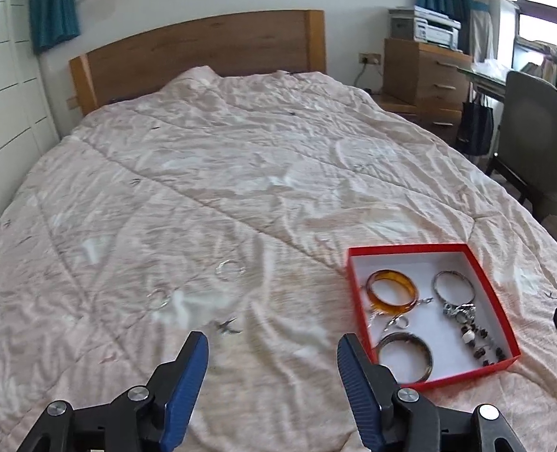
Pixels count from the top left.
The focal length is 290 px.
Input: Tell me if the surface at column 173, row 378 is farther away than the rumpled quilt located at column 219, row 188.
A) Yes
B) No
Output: B
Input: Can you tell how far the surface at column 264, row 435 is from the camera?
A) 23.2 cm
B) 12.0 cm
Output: A
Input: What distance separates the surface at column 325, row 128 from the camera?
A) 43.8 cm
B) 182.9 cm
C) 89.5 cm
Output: C
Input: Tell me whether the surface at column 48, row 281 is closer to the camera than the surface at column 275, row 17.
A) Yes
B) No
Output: A
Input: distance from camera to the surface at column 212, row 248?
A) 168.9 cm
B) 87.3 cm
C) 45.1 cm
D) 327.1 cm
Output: C
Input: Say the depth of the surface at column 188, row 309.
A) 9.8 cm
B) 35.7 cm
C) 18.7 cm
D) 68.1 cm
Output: B
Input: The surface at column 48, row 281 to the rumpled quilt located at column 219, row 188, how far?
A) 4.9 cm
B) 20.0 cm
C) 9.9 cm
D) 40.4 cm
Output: D
